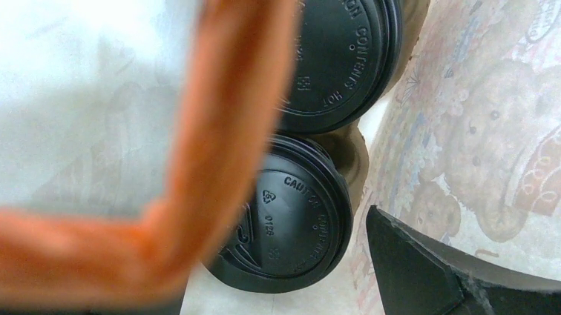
To line the gripper up with the orange handle, it needs to move 0.041 metres left.
The camera sees the orange handle at a depth of 0.092 metres.
